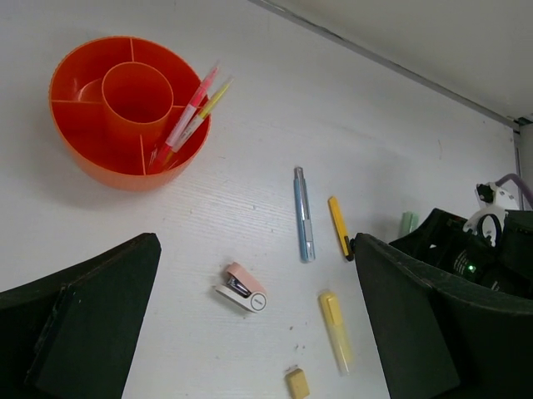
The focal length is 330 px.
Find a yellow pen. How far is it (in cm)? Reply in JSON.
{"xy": [334, 204], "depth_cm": 50.8}
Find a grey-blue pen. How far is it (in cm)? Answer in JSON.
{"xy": [301, 189], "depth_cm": 48.6}
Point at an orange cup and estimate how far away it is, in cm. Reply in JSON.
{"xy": [137, 96], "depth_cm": 33.1}
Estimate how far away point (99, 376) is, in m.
0.099
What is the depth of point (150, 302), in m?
0.377
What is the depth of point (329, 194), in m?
0.514
